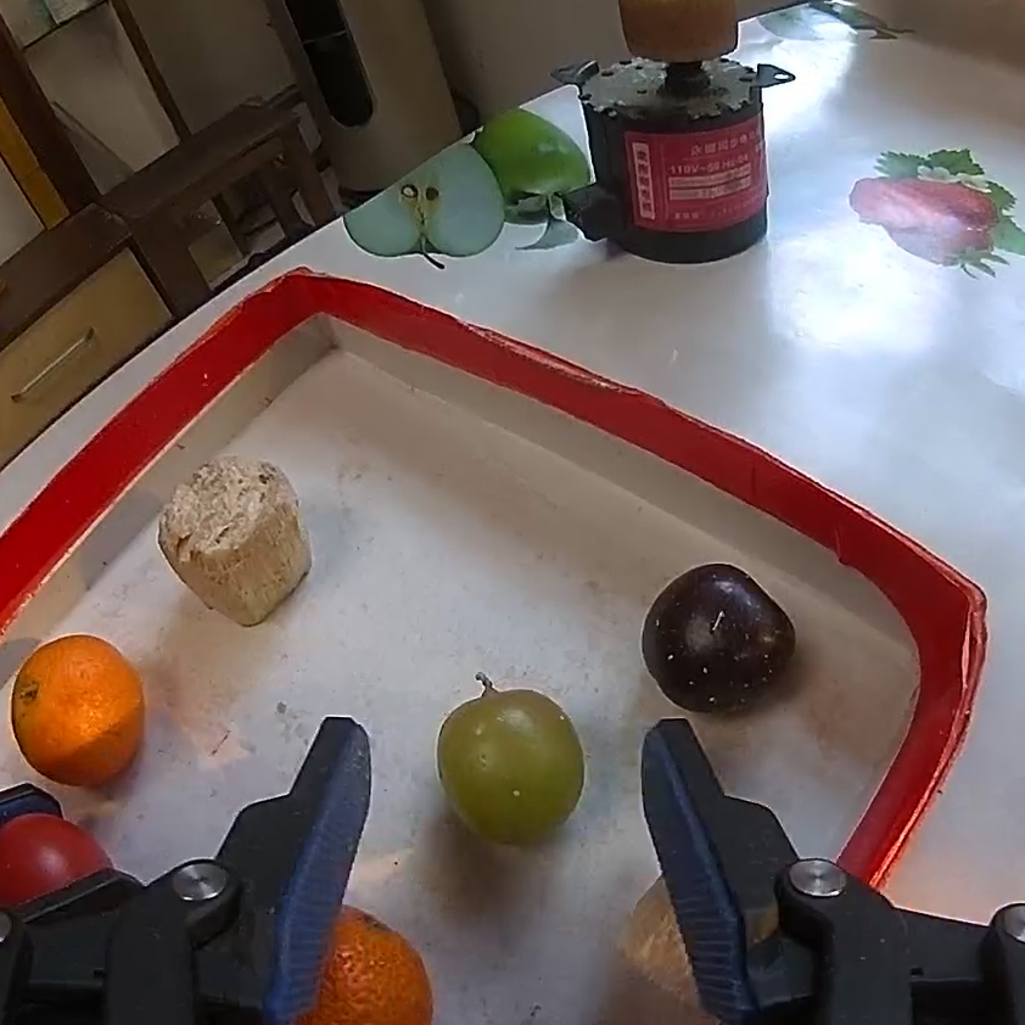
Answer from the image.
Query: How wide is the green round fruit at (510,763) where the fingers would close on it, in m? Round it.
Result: Roughly 0.03 m.
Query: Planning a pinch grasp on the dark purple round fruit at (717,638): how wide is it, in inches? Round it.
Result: Roughly 1 in.
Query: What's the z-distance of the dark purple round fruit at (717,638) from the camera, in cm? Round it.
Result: Roughly 13 cm.
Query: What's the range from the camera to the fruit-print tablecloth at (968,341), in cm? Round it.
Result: Roughly 18 cm.
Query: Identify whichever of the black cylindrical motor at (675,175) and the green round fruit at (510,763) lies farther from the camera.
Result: The black cylindrical motor.
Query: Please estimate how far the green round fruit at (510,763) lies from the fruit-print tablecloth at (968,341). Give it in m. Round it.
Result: Roughly 0.17 m.
